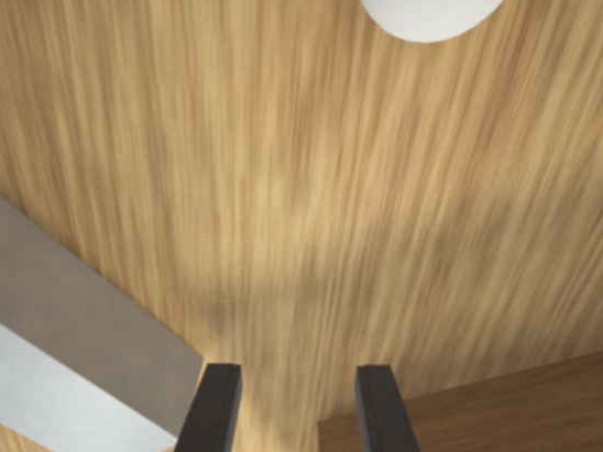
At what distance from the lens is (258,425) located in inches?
10.23

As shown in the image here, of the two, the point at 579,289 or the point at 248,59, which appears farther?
the point at 579,289

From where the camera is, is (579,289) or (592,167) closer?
(592,167)

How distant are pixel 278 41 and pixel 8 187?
148 mm

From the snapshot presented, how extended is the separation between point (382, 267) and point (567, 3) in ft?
0.470

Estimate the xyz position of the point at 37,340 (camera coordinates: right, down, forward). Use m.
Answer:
(-0.111, 0.048, 0.152)

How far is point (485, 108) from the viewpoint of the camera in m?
0.162

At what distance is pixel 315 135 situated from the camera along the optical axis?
0.546ft

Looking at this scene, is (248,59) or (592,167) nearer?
(248,59)

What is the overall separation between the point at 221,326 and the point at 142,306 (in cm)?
4.7

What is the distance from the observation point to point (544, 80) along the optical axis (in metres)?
0.157

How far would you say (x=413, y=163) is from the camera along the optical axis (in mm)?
173

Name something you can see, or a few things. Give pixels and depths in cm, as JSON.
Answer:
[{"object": "block", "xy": [59, 344], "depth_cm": 15.9}]

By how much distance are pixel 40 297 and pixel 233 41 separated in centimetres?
14.3

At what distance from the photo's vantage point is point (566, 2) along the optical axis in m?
0.144

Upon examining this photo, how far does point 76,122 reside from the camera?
6.36 inches

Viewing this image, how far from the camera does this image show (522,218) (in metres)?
0.188

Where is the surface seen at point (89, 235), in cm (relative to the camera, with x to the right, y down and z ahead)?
(-11.1, 0.5, 18.7)
